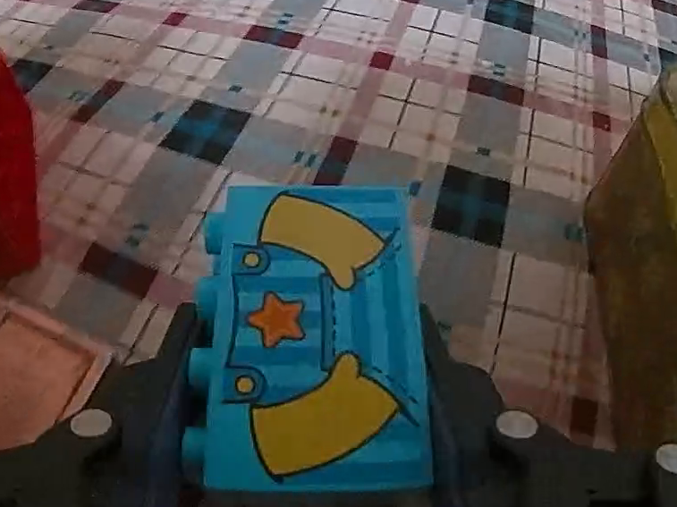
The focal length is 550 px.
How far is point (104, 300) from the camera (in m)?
0.13
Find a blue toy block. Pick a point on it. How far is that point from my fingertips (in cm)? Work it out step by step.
Where the fingertips would meet: pixel (303, 329), depth: about 12.9 cm
Blue toy block: pixel (309, 378), depth: about 9.1 cm
Forward = object depth - fingertip depth = 9.1 - 12.9 = -3.8 cm
Right of the fingertips: about 0.1 cm
Down from the fingertips: about -0.2 cm
Total distance = sqrt(forward^2 + right^2 + down^2) = sqrt((-3.8)^2 + 0.1^2 + (-0.2)^2) = 3.8 cm
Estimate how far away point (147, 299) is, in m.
0.14
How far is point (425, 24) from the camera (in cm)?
21.0
